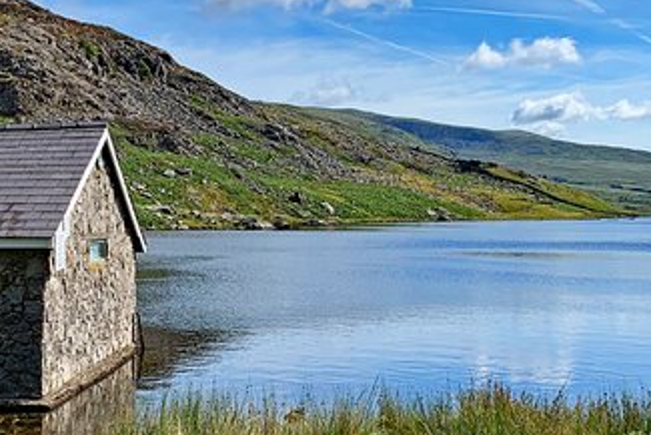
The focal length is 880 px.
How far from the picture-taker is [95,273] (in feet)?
62.6

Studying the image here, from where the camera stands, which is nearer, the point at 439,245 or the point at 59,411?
the point at 59,411

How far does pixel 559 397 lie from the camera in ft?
48.2

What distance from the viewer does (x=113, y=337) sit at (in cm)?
2082

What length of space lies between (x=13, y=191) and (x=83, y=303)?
3.01 metres

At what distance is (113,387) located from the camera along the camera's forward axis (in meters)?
19.3

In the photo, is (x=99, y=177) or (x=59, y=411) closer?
(x=59, y=411)

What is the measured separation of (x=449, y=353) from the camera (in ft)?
86.4

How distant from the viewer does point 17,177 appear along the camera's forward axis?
56.1 ft

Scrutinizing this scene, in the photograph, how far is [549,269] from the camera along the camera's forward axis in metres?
56.4

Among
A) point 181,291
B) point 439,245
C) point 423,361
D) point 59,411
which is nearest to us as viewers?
point 59,411

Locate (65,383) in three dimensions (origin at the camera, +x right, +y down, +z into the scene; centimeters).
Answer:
(-516, 329, 1698)

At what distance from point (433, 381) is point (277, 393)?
4.27 m

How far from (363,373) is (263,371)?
8.68 ft

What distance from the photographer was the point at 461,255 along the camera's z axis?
67.4 metres

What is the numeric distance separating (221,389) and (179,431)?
28.0 ft

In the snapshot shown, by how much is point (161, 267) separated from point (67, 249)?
3275 centimetres

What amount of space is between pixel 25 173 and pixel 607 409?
11609 mm

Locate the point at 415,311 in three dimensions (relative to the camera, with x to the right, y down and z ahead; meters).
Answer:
(3.60, 3.82, 35.44)

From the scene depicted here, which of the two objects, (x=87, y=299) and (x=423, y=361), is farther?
(x=423, y=361)

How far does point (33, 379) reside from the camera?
50.9ft

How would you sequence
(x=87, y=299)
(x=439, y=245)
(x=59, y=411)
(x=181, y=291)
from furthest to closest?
1. (x=439, y=245)
2. (x=181, y=291)
3. (x=87, y=299)
4. (x=59, y=411)

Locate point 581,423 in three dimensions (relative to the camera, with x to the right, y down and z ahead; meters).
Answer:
(3.74, 3.03, 12.96)
